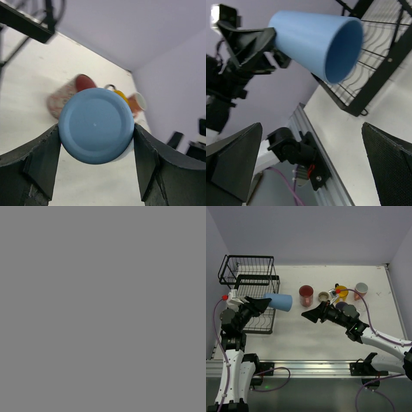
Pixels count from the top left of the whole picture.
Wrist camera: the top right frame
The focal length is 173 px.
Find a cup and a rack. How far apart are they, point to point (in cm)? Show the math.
Cup: at (317, 44), depth ≈ 20.5 cm
Rack: at (388, 52), depth ≈ 36.0 cm
Offset across the image ≈ 15.6 cm
Depth offset = 36.0 - 20.5 = 15.5 cm
Straight-line distance = sqrt(offset across the image^2 + depth offset^2) = sqrt(15.6^2 + 15.5^2) = 22.0 cm
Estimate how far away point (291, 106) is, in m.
0.765
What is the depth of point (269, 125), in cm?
77.7
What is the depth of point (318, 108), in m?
0.634
